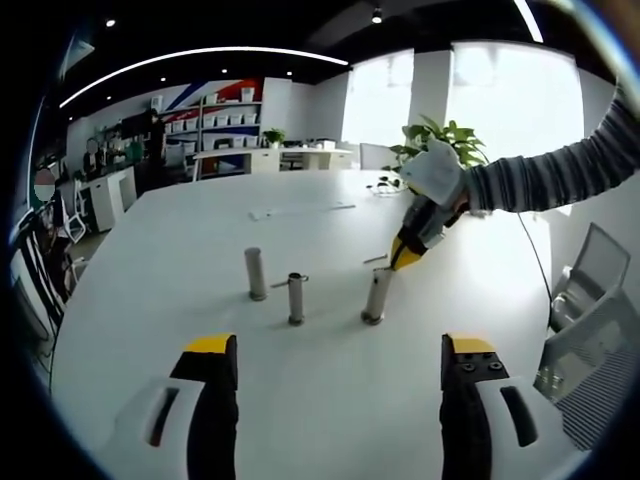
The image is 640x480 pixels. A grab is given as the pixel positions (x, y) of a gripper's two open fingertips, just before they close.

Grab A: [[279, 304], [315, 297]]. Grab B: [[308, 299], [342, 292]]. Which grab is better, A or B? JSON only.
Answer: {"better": "A", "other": "finger_hits_object"}

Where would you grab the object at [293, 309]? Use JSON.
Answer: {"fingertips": [[285, 288], [308, 311]]}

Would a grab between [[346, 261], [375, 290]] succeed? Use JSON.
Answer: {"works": false, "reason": "finger_hits_object"}

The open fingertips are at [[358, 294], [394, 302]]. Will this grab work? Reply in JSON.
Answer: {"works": true}

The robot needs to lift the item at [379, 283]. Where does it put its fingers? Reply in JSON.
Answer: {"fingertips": [[348, 292], [404, 297]]}

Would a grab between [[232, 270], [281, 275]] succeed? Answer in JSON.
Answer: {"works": true}

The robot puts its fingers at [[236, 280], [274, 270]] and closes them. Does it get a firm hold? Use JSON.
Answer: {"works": true}

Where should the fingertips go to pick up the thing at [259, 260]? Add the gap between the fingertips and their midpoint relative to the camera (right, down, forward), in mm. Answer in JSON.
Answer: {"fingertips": [[238, 275], [272, 271]], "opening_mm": 42, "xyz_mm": [-94, 34, 239]}

